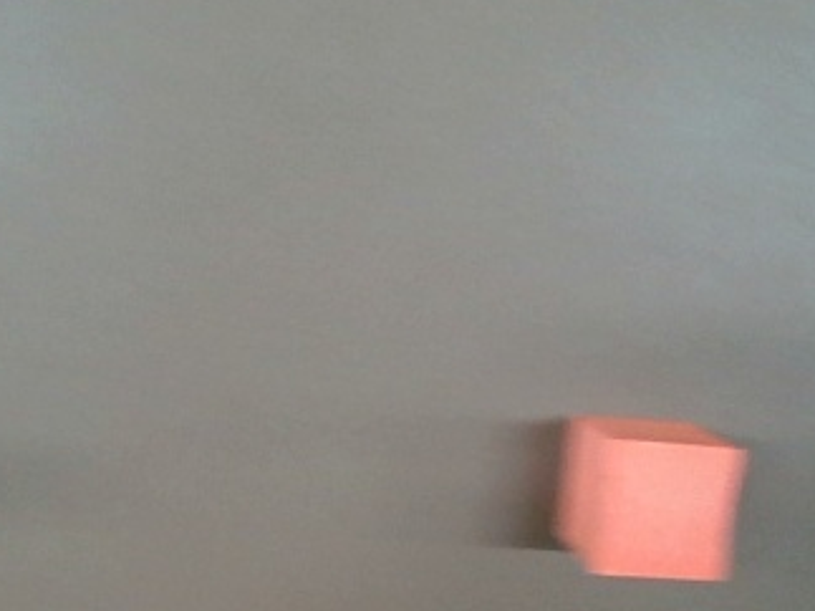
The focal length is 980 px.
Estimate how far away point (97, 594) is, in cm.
50.0
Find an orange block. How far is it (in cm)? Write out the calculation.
Pixel: (647, 508)
Edges: (560, 492), (736, 505)
Apparent size = √((736 - 560)² + (505 - 492)²) = 176 px
Physical size ≈ 8.4 cm
Distance from the camera = focal length × physical size / apparent size = 980 × 8.4 / 176 = 46.8 cm
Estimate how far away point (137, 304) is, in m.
0.470
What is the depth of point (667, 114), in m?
0.458
